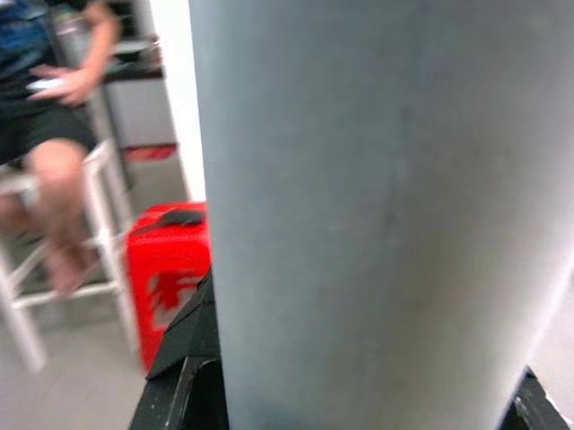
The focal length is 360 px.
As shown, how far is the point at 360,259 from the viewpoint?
0.05m

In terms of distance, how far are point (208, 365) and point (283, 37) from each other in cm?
5.2

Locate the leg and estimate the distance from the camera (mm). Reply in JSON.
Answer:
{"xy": [377, 224], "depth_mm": 45}

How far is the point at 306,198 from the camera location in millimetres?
46

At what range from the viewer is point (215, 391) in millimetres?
64

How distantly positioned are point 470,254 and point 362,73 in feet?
0.09

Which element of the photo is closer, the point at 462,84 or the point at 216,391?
the point at 462,84

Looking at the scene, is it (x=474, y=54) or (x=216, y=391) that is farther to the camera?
(x=216, y=391)

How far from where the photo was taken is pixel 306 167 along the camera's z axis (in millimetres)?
45

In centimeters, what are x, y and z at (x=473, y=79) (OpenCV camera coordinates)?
(2.0, -1.4, 3.9)

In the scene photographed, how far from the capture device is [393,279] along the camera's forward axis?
0.157ft

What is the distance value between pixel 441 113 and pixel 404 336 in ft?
0.10

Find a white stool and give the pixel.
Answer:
[100, 201]

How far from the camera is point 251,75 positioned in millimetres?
44

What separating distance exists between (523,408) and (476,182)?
0.05 meters

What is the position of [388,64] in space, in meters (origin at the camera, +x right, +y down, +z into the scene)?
(0.011, -0.016, 0.039)

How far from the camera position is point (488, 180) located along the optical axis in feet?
0.14

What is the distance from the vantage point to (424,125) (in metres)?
0.04
